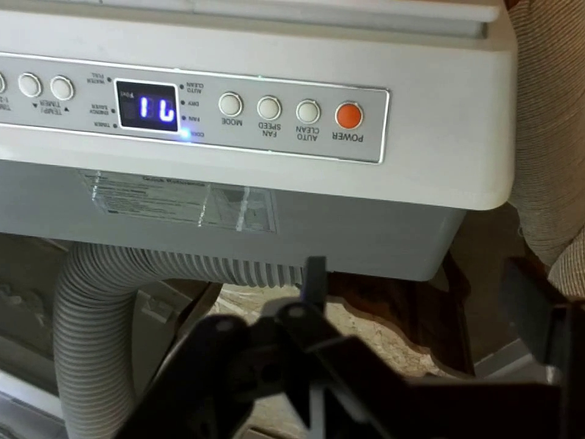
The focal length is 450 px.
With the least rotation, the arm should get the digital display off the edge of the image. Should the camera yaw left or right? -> right
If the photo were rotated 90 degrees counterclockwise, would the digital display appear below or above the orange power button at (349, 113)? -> below
